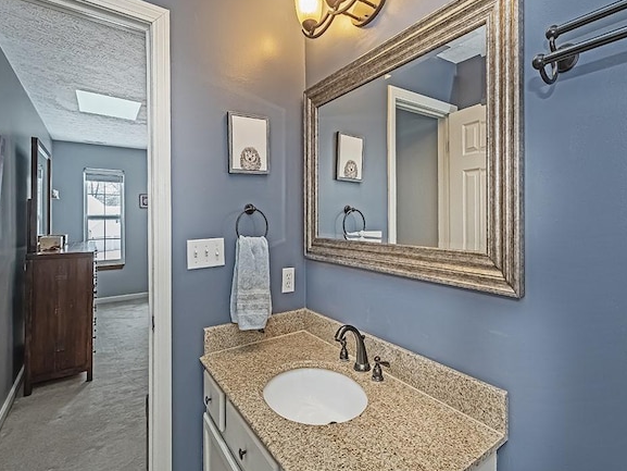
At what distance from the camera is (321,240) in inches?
64.1

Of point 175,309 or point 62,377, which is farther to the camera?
point 62,377

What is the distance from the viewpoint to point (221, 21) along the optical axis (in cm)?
151

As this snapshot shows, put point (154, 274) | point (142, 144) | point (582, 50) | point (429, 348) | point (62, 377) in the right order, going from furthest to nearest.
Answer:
point (142, 144) > point (62, 377) > point (154, 274) > point (429, 348) > point (582, 50)

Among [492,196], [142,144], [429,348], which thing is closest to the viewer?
[492,196]

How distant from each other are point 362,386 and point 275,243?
0.79 meters

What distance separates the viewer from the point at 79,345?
117 inches

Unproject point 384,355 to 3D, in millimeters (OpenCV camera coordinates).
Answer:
(263, 442, 1259)

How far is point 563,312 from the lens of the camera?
0.78m

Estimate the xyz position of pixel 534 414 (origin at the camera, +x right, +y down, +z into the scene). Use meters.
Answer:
(0.55, 0.45, 0.83)

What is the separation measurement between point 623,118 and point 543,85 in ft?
0.63

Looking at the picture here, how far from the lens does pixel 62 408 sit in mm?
2604

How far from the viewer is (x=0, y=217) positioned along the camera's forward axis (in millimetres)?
2484

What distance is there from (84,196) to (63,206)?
0.31m

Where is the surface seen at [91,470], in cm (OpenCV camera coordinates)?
(-123, 130, 194)

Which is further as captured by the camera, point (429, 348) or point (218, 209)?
point (218, 209)

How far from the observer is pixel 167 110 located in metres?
1.40

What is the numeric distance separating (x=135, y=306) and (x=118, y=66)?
4.03m

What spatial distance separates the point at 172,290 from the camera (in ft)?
4.67

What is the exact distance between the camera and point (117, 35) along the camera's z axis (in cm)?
221

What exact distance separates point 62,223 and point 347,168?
5.65 meters

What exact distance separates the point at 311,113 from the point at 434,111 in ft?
2.30

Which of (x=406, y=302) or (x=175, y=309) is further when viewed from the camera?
(x=175, y=309)
